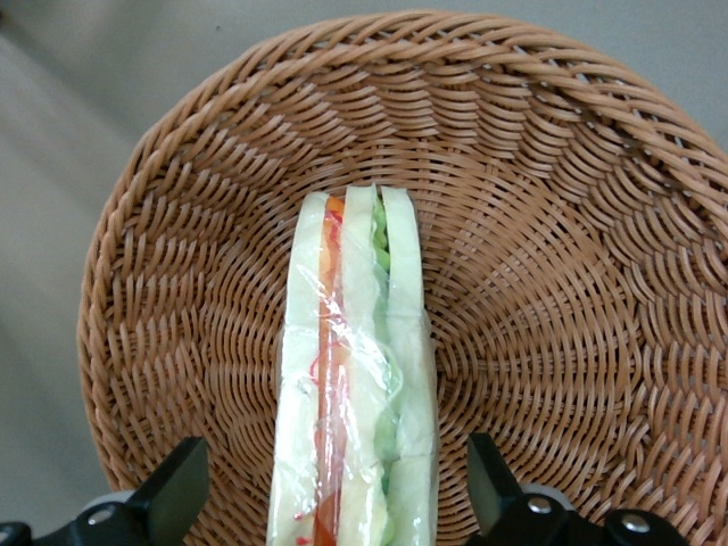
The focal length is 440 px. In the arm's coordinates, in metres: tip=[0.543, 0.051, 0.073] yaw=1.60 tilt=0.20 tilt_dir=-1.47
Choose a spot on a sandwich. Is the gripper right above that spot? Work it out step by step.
Sandwich: pixel (353, 387)
Where the gripper would land: (334, 420)
Offset right in the image ≈ 0.013 m
Offset up in the image ≈ 0.023 m
Image right, in the arm's axes = (cos(yaw), sin(yaw)) = (cos(1.60), sin(1.60)) = (-0.029, 1.000)
Image up, in the arm's axes = (-sin(yaw), cos(yaw)) = (-1.000, -0.029)
Move = offset right × image right + offset up × image up = 0.013 × (-0.029, 1.000) + 0.023 × (-1.000, -0.029) = (-0.023, 0.012) m
Goal = tip + move = (0.543, 0.051) + (-0.023, 0.012) = (0.520, 0.063) m
Distance to move = √((-0.023)² + 0.012²) = 0.026 m
Lined up (within 0.02 m)? 0.026 ≥ 0.02, so no
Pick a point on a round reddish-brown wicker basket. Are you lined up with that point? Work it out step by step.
Round reddish-brown wicker basket: pixel (546, 228)
Where the gripper would land: (334, 420)
Offset right in the image ≈ 0.083 m
Offset up in the image ≈ 0.067 m
Image right, in the arm's axes = (cos(yaw), sin(yaw)) = (cos(1.60), sin(1.60)) = (-0.029, 1.000)
Image up, in the arm's axes = (-sin(yaw), cos(yaw)) = (-1.000, -0.029)
Move = offset right × image right + offset up × image up = 0.083 × (-0.029, 1.000) + 0.067 × (-1.000, -0.029) = (-0.069, 0.081) m
Goal = tip + move = (0.543, 0.051) + (-0.069, 0.081) = (0.474, 0.132) m
Distance to move = √((-0.069)² + 0.081²) = 0.106 m
Lined up (within 0.02 m)? 0.106 ≥ 0.02, so no
